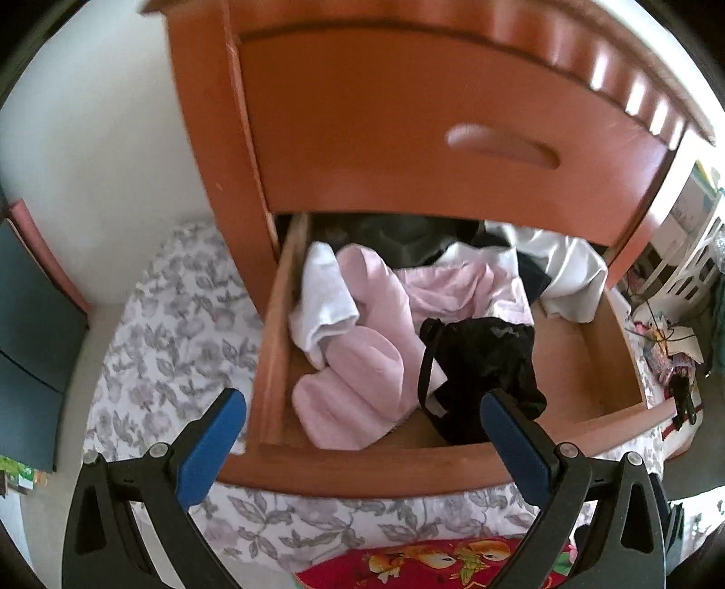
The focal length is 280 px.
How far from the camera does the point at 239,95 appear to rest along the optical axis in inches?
4.94

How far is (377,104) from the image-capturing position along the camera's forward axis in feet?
0.463

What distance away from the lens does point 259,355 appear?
0.598 ft

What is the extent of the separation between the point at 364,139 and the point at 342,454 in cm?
19.2

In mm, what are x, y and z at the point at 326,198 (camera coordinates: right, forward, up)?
(-27, 206, 89)

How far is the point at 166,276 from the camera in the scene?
0.528 meters

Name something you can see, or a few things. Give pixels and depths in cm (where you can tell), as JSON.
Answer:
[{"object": "open orange-brown wooden drawer", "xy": [272, 345], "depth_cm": 18.8}, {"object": "black lace underwear", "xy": [480, 363]}, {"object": "pink garment", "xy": [362, 376], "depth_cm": 19.9}]

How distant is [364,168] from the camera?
183 millimetres

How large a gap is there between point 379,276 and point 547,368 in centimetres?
21.1

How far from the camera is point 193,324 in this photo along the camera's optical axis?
46.2 cm

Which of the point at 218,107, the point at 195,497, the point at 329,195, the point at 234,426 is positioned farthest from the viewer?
the point at 329,195

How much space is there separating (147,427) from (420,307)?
482 millimetres

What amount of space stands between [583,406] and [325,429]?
275 mm

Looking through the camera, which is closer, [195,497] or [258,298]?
[195,497]

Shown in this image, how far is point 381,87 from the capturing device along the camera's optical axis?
0.131 meters

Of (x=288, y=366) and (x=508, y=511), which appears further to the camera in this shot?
(x=508, y=511)

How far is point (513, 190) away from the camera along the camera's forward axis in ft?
0.611

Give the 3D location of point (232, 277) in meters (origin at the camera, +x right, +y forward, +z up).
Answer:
(-0.263, 0.524, 0.070)
